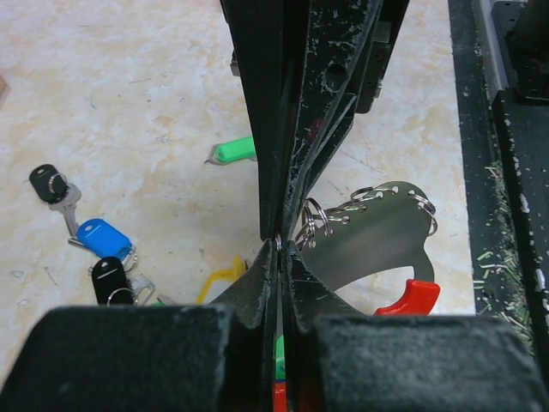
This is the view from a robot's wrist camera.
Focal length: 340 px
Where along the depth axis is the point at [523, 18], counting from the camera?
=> It's 35.3 cm away.
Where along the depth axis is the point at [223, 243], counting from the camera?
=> It's 24.5 cm away.
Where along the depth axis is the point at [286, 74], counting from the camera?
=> It's 12.3 cm away.
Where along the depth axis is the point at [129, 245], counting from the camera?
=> It's 24.3 cm away.
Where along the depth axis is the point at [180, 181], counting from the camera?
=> It's 28.0 cm away.
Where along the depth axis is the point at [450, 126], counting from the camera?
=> It's 31.2 cm away.
